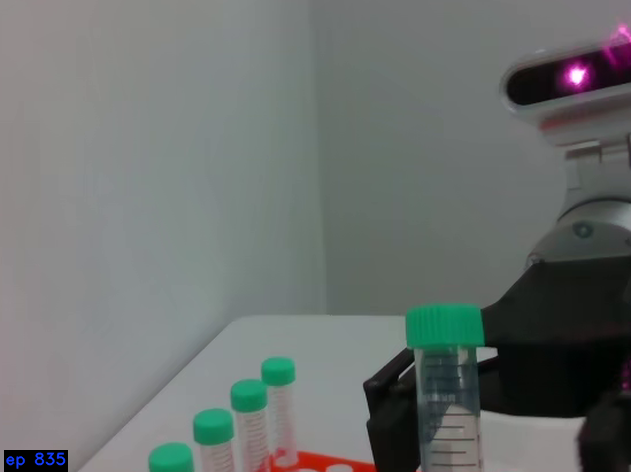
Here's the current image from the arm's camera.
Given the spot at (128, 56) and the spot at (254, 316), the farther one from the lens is the spot at (254, 316).
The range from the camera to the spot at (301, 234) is 982 millimetres.
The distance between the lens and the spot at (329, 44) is 1004 millimetres.
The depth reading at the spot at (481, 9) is 932 millimetres.
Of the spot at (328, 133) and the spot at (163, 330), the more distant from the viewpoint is the spot at (328, 133).
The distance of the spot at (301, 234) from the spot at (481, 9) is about 381 millimetres.
